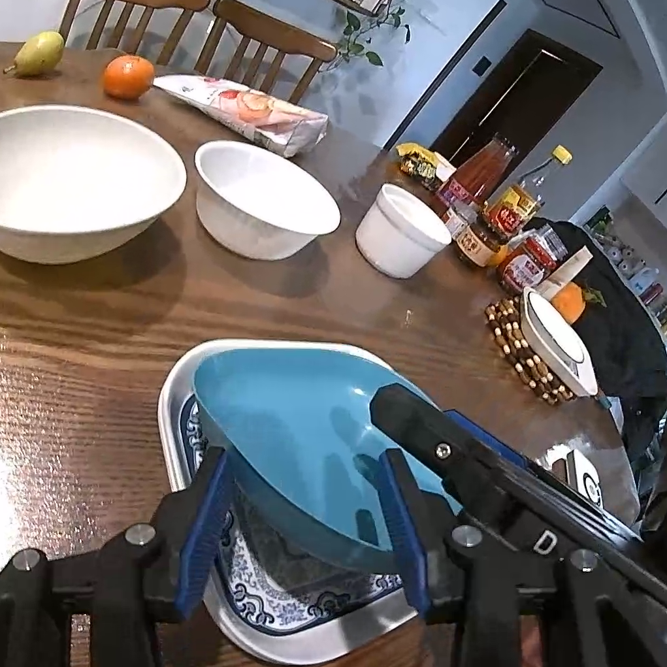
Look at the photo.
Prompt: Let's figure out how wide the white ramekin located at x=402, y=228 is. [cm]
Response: Looks like 7.4 cm.

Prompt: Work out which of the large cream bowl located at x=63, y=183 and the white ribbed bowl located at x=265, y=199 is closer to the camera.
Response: The large cream bowl sits closer.

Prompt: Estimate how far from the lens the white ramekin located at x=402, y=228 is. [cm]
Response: Approximately 33.3 cm.

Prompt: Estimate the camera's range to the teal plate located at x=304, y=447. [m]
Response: The teal plate located at x=304, y=447 sits about 0.164 m away.

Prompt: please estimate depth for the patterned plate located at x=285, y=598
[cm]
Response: I'd estimate 14.1 cm.

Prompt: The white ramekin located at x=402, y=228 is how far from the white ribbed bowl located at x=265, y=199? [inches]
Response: Approximately 4.8 in.

